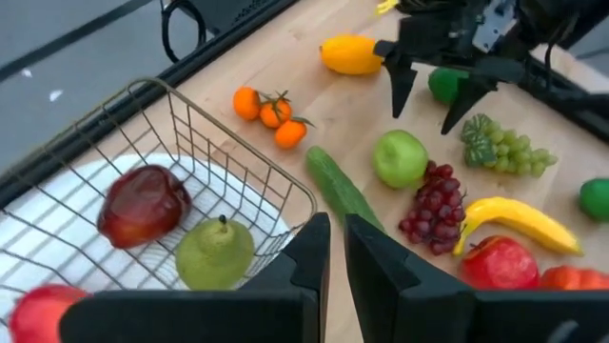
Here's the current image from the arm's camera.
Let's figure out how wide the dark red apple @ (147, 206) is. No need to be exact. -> I'd put it at 9 centimetres.
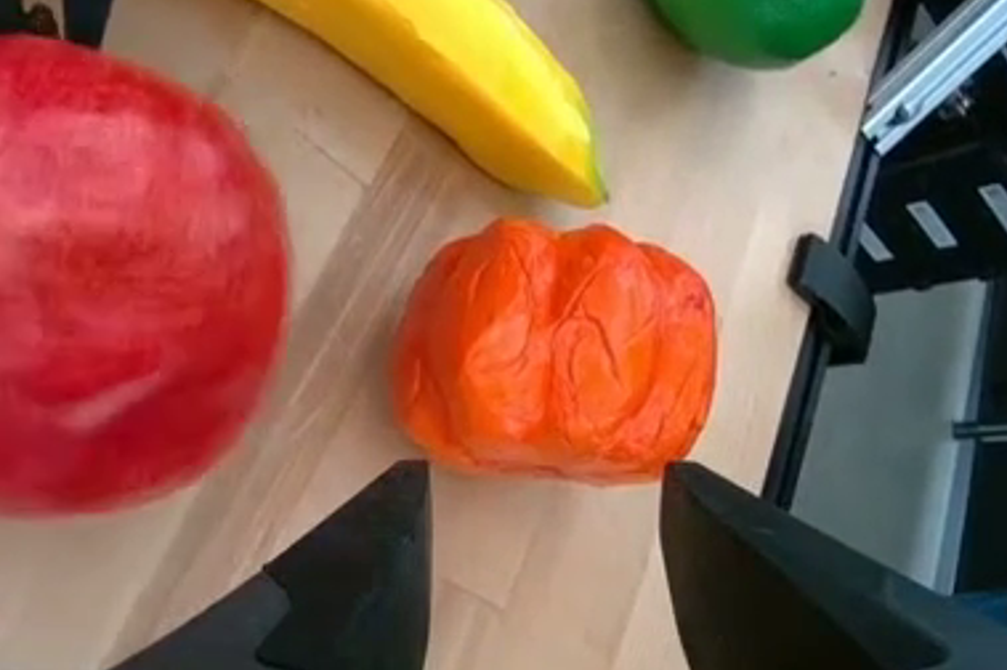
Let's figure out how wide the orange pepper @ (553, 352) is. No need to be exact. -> I'd put it at 7 centimetres.
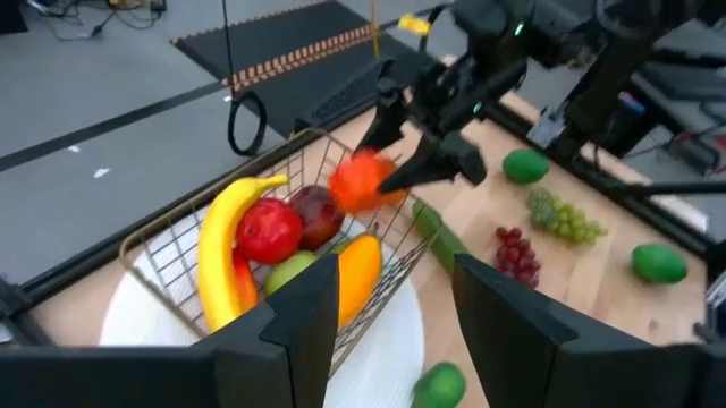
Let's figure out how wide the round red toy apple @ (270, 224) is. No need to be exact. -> I'd put it at 7 centimetres.
